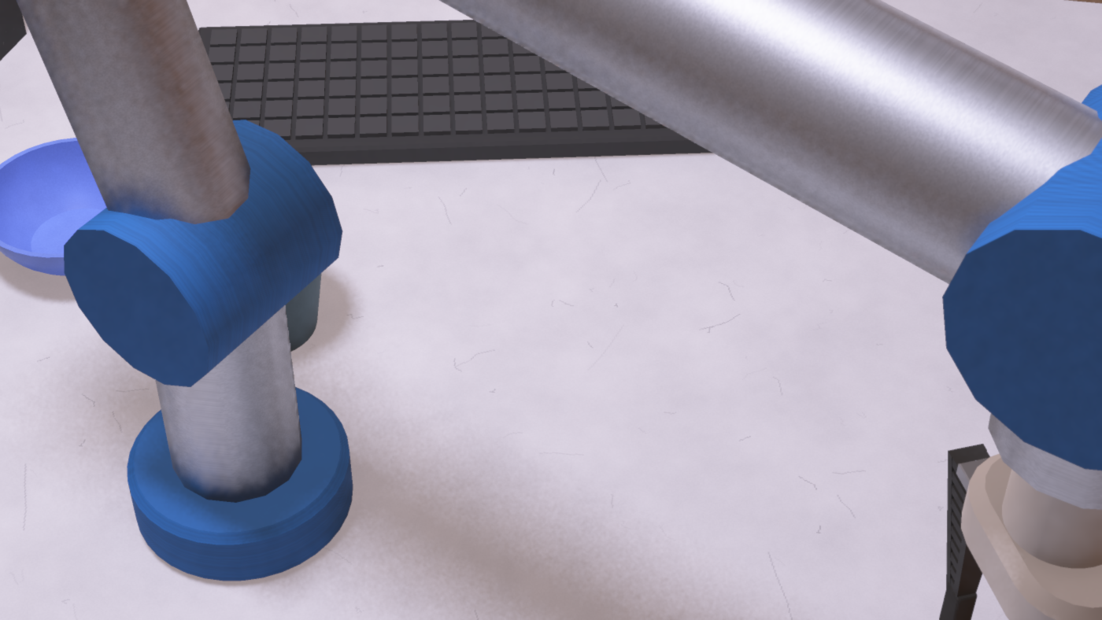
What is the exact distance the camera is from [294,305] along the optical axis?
95.5 cm

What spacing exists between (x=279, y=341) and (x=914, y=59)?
1.269 feet

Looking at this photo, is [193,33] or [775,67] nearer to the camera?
[775,67]

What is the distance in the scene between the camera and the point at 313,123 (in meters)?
1.097

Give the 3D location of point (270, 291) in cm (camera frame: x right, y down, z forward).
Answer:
(-11.8, -0.8, 77.3)

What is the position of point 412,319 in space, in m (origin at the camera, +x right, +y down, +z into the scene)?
(-0.075, 0.005, 1.001)

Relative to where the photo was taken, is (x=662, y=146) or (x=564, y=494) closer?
(x=564, y=494)

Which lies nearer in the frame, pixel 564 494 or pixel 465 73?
pixel 564 494

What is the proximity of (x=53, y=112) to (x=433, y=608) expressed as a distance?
1.482 ft

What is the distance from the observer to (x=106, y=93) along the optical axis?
2.345ft

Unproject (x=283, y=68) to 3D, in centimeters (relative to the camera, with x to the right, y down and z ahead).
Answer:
(-16.5, -14.9, 113.6)

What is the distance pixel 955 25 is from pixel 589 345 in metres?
0.387

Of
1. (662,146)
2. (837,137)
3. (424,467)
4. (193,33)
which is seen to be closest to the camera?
(837,137)

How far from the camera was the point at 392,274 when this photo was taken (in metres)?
1.027

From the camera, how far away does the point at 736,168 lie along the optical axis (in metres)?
1.097

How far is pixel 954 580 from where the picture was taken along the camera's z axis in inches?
26.76

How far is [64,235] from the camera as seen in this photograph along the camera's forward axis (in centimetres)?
104.2

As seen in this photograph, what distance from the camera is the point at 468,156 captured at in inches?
43.12

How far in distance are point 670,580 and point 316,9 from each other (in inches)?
20.34

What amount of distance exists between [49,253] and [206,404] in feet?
0.857

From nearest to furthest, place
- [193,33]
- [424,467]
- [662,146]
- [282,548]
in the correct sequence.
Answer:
[193,33] < [282,548] < [424,467] < [662,146]

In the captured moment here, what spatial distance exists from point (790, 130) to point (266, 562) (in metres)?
0.431

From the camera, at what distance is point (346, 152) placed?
108.7cm
